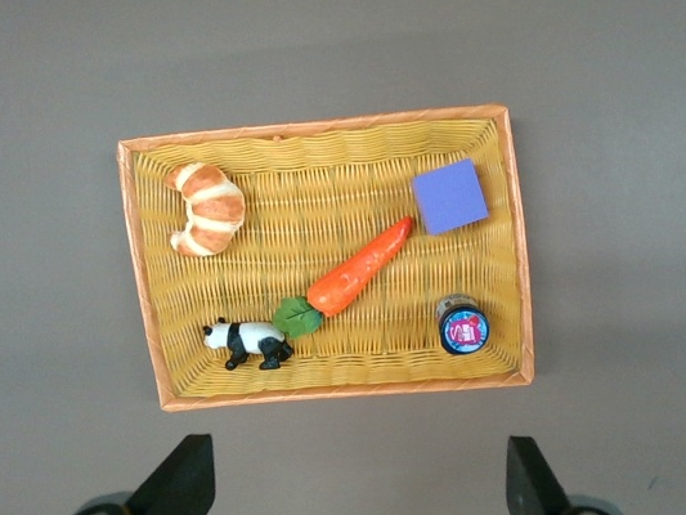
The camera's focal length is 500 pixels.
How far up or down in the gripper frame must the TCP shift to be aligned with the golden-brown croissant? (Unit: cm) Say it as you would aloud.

Up eleven centimetres.

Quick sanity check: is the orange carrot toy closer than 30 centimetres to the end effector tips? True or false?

False.

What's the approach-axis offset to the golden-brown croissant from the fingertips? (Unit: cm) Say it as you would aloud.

Thirty-five centimetres.

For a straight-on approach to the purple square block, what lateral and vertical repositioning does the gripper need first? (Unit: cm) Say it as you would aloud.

Right seven centimetres; up twelve centimetres.

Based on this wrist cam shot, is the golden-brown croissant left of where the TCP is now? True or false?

True.

